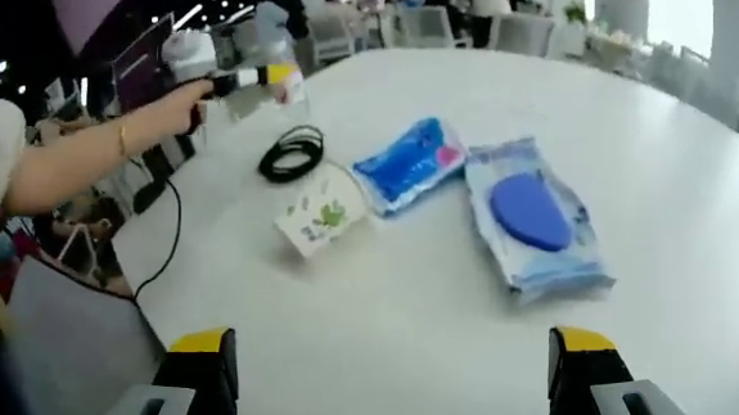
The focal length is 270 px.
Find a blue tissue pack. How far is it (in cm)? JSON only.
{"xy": [426, 157], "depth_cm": 32.6}
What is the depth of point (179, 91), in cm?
24.1
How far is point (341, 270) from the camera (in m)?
0.243
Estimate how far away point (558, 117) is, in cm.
40.7
